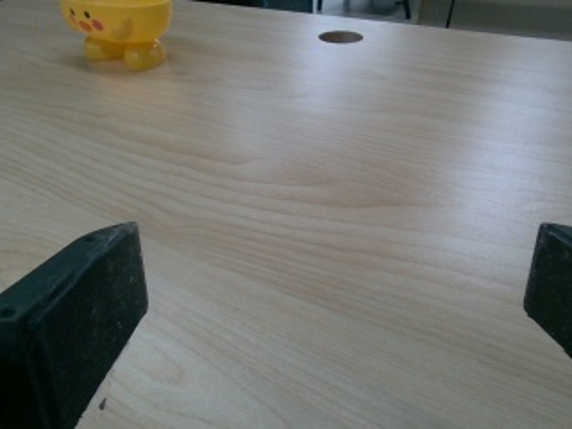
- Compared with the bowl at [117, 27], is the spot at [6, 279] farther from the camera?
(A) No
(B) Yes
- (A) No
- Compared with the spot at [131, 174], is the spot at [458, 353] farther from the camera?
(A) Yes
(B) No
- (B) No
- Compared with the spot at [562, 412], is the spot at [136, 120] farther from the camera?
(A) Yes
(B) No
- (A) Yes
- Compared with the spot at [213, 388], is the spot at [117, 181] farther from the camera?
(A) No
(B) Yes
- (B) Yes
- What is the direct line distance between the spot at [136, 120] and the bowl at [117, 27]?
(A) 12.1 cm
(B) 23.3 cm
(C) 44.6 cm
- (A) 12.1 cm
